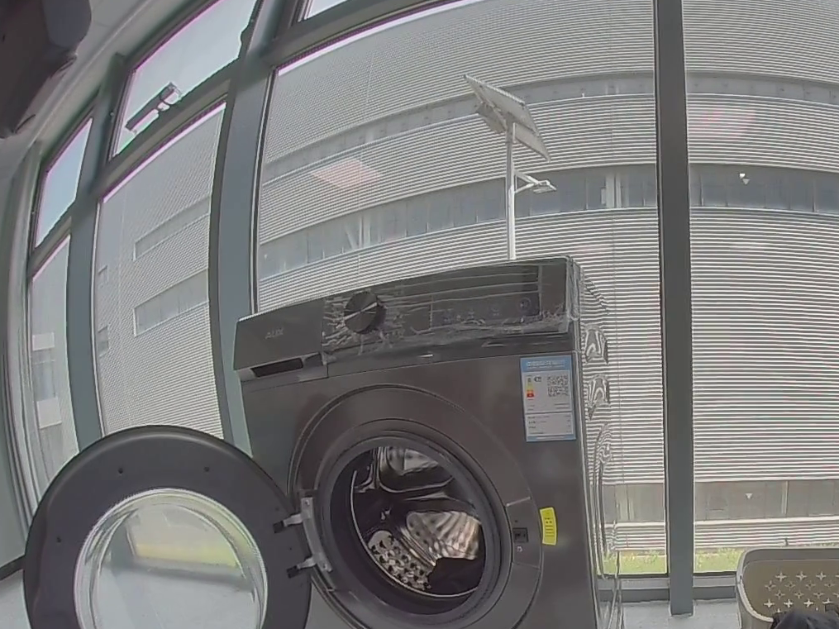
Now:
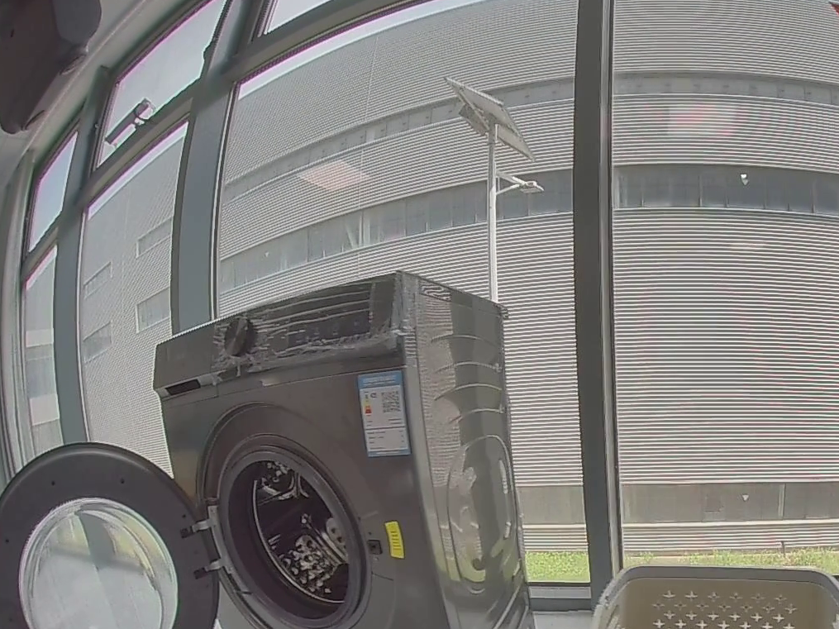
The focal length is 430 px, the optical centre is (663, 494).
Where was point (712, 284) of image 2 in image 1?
[784, 287]
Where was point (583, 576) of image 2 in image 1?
[653, 567]
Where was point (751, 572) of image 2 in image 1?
out of view
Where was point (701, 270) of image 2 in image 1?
[775, 274]
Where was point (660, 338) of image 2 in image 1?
[737, 337]
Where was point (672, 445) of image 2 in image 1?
[745, 439]
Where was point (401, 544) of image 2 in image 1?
[555, 530]
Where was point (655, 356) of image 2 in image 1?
[731, 354]
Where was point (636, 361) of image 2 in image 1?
[713, 358]
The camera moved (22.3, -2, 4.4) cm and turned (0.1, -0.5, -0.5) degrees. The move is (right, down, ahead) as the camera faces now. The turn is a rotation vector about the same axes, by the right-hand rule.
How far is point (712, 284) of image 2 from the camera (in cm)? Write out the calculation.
Match in image 1: (784, 287)
Lens distortion: too large to triangulate
Estimated depth: about 105.0 cm
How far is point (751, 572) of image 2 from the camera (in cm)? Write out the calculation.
Match in image 1: out of view, so can't triangulate
Estimated depth: about 74.8 cm
